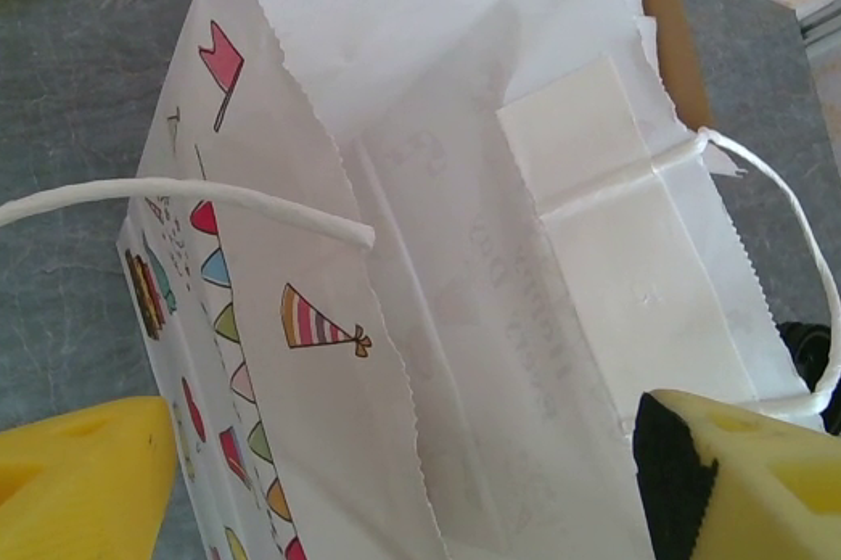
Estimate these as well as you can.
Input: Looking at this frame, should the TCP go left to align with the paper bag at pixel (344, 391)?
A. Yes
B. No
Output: A.
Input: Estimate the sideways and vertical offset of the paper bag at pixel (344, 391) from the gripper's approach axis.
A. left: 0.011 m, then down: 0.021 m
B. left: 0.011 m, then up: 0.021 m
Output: A.
